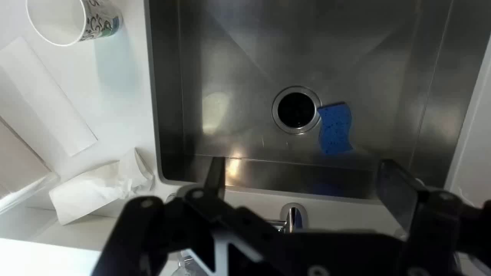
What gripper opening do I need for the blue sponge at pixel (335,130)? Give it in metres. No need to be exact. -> 0.07 m.
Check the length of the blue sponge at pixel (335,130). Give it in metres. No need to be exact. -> 0.13 m.
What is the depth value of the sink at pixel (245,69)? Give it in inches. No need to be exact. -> 26 in.
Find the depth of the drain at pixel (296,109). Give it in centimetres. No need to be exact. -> 67 cm.
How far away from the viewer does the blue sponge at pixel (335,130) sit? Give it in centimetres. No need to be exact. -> 67 cm.
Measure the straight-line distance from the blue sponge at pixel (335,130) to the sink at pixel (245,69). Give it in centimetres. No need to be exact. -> 26 cm.
